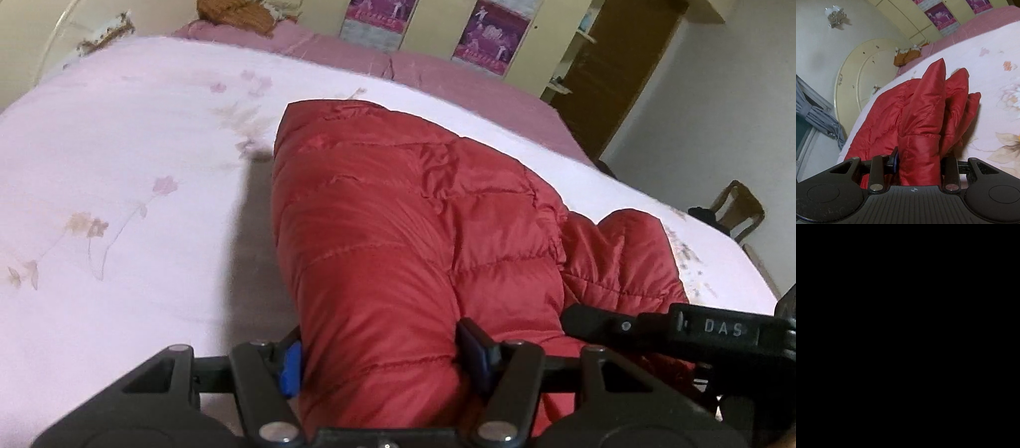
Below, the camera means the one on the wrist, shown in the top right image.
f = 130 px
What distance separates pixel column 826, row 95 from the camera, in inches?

Roughly 37.3in

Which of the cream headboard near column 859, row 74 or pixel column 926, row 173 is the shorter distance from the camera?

Pixel column 926, row 173

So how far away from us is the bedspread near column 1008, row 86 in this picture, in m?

Roughly 0.191m

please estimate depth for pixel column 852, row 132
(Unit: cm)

Roughly 63.9cm

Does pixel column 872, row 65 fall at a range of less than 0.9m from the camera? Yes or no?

No

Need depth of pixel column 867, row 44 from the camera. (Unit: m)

Roughly 1.343m

